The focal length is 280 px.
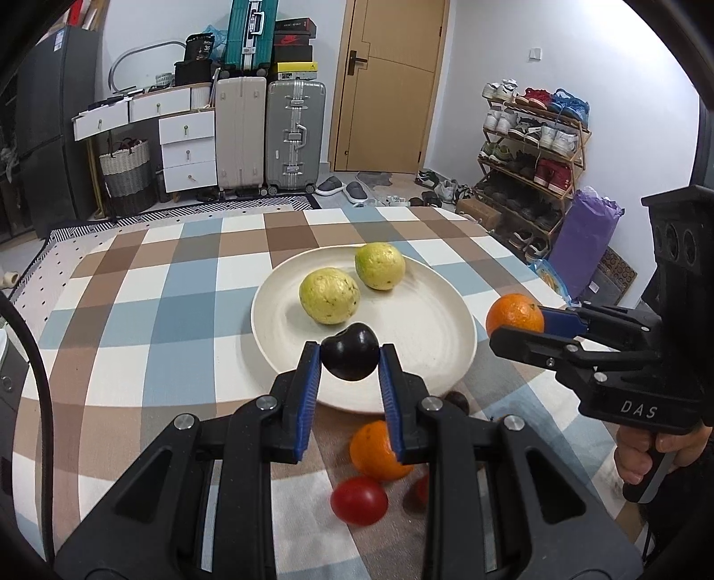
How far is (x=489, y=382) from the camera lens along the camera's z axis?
23.5 cm

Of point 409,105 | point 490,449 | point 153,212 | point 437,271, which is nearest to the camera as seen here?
point 490,449

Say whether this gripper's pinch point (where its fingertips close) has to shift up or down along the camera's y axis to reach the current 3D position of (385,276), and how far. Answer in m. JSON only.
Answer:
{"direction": "up", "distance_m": 0.039}

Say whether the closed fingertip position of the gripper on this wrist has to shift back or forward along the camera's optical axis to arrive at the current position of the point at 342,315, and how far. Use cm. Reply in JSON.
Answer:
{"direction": "forward", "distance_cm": 12.2}

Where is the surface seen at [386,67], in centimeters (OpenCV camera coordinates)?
(31.7, -183.6, 183.0)

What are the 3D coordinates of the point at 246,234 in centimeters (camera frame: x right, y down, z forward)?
(-16.0, -7.1, 40.6)

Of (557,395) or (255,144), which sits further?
(255,144)

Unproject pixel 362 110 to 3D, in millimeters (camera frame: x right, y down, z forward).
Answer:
(110, -1463, 2054)

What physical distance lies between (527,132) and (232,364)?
1857mm

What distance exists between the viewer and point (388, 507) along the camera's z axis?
12.7 cm

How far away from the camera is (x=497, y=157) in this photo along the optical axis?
1533 millimetres

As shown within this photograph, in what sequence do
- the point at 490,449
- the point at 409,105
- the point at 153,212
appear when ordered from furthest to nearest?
the point at 409,105 → the point at 153,212 → the point at 490,449

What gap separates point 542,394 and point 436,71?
2774 mm

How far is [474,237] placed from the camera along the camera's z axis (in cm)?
49.6

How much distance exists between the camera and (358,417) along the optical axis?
0.20m

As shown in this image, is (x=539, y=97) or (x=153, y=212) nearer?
(x=539, y=97)

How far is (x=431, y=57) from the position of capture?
183.4 centimetres

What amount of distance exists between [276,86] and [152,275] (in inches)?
59.91

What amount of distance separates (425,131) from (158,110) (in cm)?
229.4

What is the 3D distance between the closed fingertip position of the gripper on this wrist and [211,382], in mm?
150

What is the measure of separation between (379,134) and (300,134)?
102.1cm

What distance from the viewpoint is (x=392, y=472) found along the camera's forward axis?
0.461 ft

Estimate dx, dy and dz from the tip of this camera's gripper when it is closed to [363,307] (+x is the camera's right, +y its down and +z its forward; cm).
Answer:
(1.5, -0.5, 17.0)

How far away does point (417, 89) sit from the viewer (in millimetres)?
2028

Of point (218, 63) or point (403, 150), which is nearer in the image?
point (218, 63)

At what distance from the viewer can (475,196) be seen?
70.42 inches

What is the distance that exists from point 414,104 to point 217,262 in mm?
2526
